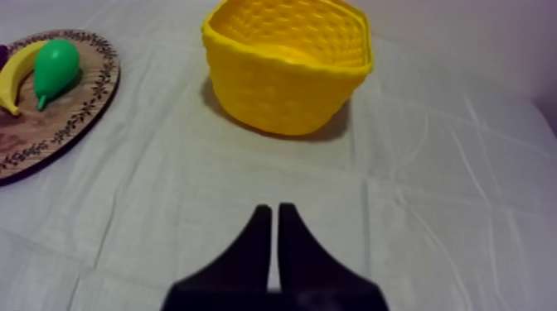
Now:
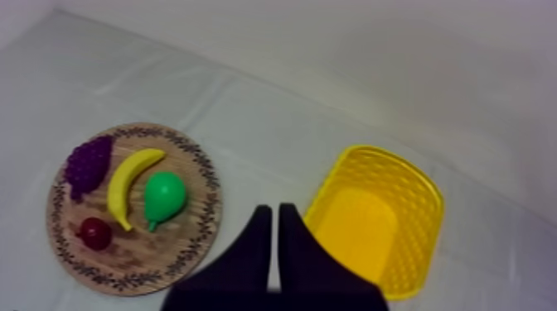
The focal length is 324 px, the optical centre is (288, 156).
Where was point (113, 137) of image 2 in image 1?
[10, 50]
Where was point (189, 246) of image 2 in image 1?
[81, 110]
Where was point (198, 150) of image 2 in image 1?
[95, 36]
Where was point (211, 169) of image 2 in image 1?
[108, 46]
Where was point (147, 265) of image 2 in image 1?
[33, 140]
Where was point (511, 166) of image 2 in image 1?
[432, 21]
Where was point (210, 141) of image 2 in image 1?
[107, 33]
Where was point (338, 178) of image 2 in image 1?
[245, 26]
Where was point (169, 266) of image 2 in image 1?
[57, 133]
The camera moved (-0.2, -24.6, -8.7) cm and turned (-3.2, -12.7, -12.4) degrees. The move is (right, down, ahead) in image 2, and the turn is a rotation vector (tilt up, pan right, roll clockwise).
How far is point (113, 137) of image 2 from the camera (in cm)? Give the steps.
Match in image 1: (10, 50)
Lens distortion: too large to triangulate
Estimated depth ~ 51.9 cm
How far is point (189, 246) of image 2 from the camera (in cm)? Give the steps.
Match in image 1: (81, 110)
Lens distortion: too large to triangulate
Estimated depth ~ 44.1 cm
